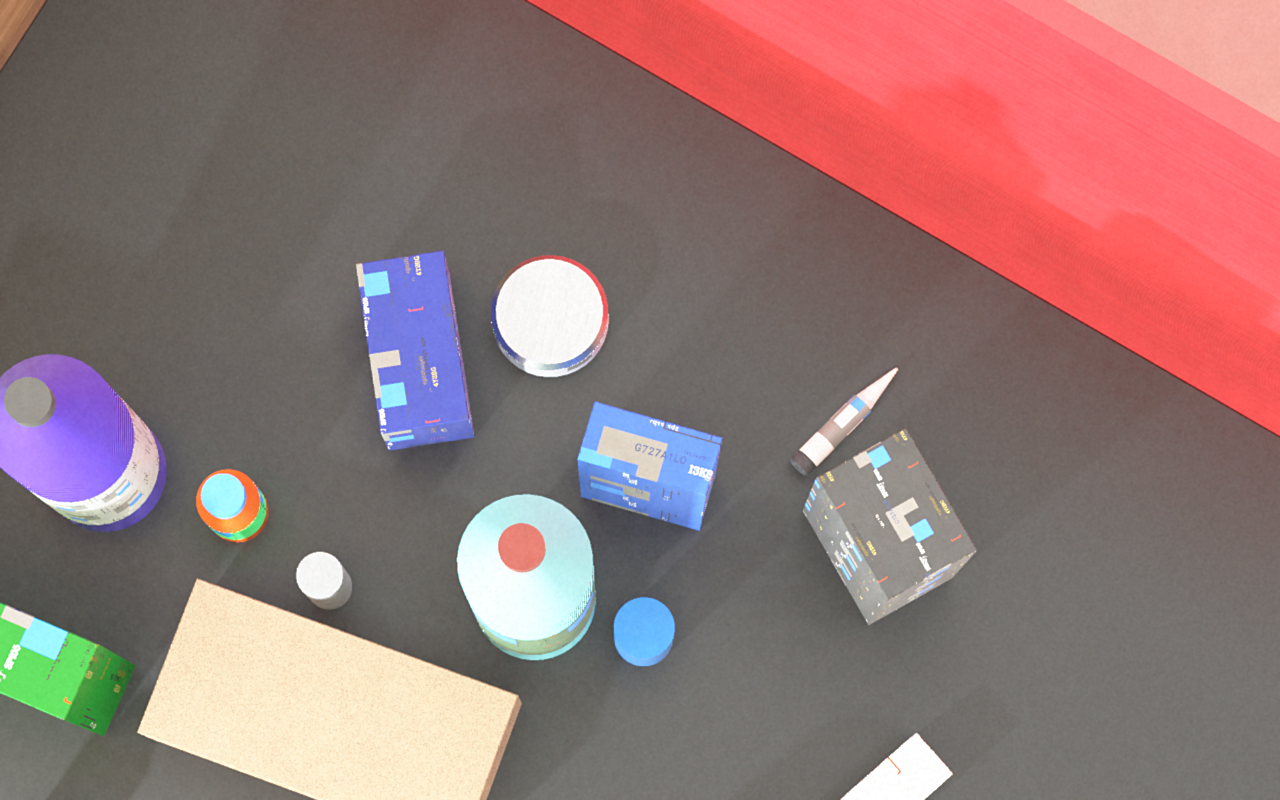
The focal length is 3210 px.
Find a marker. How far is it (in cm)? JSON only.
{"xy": [839, 427], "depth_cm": 232.3}
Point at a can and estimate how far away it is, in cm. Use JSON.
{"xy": [549, 315], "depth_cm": 231.7}
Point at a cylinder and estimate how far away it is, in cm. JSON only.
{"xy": [324, 580], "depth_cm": 224.3}
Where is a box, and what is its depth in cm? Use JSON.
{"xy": [887, 526], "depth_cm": 215.7}
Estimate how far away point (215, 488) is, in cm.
224.0
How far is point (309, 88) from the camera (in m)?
2.381
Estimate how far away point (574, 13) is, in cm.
267.1
